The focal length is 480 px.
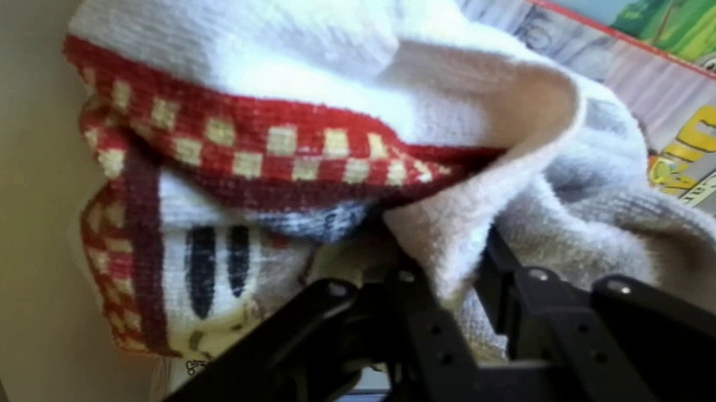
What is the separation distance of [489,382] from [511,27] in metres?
0.108

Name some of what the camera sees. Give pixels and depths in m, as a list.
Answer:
- bunched towel (255, 71): 0.105 m

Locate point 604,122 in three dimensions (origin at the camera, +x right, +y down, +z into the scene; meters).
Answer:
(0.078, -0.025, 0.151)

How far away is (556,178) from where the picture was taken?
15.0 centimetres

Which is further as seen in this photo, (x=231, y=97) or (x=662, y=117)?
(x=662, y=117)

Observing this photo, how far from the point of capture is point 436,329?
9.8 cm

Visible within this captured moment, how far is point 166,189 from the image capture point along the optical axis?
112 mm

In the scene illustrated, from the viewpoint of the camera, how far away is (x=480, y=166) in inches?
5.62

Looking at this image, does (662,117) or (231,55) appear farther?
(662,117)

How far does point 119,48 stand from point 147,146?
2.2 centimetres

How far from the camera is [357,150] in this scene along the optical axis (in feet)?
0.381

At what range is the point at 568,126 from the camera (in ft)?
0.426

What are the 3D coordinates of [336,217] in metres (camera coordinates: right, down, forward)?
(-0.006, 0.004, 0.129)

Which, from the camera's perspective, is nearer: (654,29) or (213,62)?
(213,62)

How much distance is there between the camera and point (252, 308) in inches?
5.55

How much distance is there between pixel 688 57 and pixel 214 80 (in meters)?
0.164

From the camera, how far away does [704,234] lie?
0.150 metres

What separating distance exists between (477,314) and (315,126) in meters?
0.078
